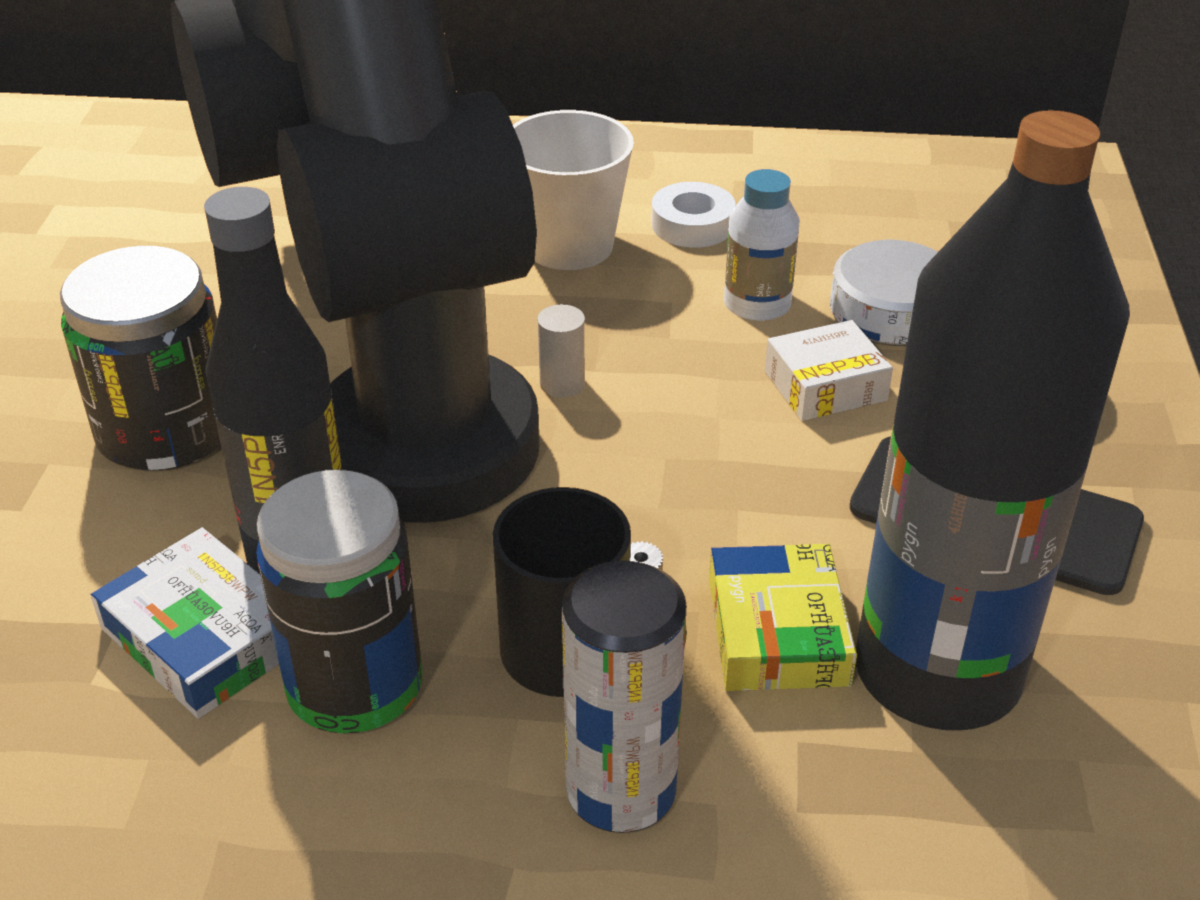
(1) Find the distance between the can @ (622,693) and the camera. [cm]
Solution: ~62.4 cm
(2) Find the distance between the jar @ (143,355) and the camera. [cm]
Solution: ~82.9 cm
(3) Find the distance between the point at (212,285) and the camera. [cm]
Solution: ~104.2 cm
